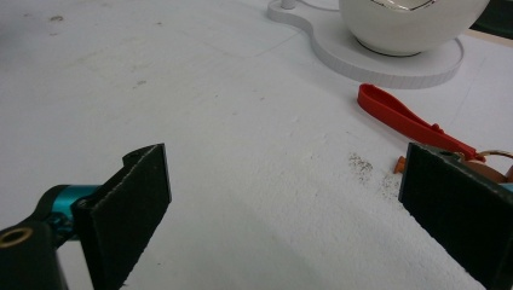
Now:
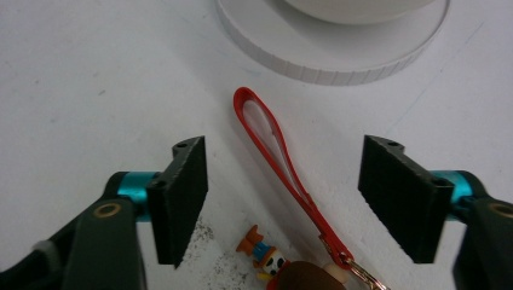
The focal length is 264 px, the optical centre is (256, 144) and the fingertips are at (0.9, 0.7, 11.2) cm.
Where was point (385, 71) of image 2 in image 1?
[437, 79]
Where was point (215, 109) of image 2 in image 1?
[341, 103]
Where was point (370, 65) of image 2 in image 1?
[426, 73]
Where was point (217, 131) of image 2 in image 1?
[348, 113]
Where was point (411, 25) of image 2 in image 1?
[445, 56]
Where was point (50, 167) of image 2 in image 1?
[241, 137]
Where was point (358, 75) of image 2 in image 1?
[417, 79]
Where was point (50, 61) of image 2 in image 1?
[221, 85]
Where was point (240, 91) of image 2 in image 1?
[363, 85]
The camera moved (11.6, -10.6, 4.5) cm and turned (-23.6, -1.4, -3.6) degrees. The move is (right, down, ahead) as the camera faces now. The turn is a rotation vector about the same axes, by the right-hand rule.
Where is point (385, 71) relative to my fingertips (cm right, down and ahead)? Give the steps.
Same point in image 1: (437, 79)
Lens distortion: small
Corrected for the turn = (437, 79) rotated by (23.6, 1.4, 3.6) degrees = (495, -45)
Parallax in y = -45 - 71 = -116 px
Pixels from centre = -45 - 144 = -189 px
Depth = (focal length * move down - pixels from centre * move ahead) / parallax = (264 * (-10.6) - (-189) * 4.5) / (-116) = (-2798.4 - (-850.5)) / (-116) = -1947.9 / (-116) = 16.8 cm
Right of the camera = (x - centre x) * depth / focal length = (385 - 256) * 16.8 / 264 = 8.2 cm
Down from the camera = (y - centre y) * depth / focal length = (71 - 144) * 16.8 / 264 = -4.6 cm
From the fingertips = (right, down, depth) - fingertips = (8.2, -4.6, 16.8) - (0.9, 0.7, 11.2) = (7.3, -5.3, 5.6) cm
If I closed now, would that point be between the fingertips? no
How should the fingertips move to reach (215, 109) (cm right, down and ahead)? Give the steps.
Same point in image 1: (341, 103)
Lens distortion: small
Corrected for the turn = (341, 103) rotated by (23.6, 1.4, 3.6) degrees = (370, -17)
Parallax in x = 370 - 215 = 155 px
Pixels from centre = 370 - 256 = 114 px
Depth = (focal length * move right - pixels from centre * move ahead) / parallax = (264 * 11.6 - 114 * 4.5) / 155 = (3062.4 - 513) / 155 = 2549.4 / 155 = 16.4 cm
Right of the camera = (x - centre x) * depth / focal length = (215 - 256) * 16.4 / 264 = -2.5 cm
Down from the camera = (y - centre y) * depth / focal length = (109 - 144) * 16.4 / 264 = -2.2 cm
From the fingertips = (right, down, depth) - fingertips = (-2.5, -2.2, 16.4) - (0.9, 0.7, 11.2) = (-3.4, -2.9, 5.2) cm
If I closed now, would that point be between the fingertips? no
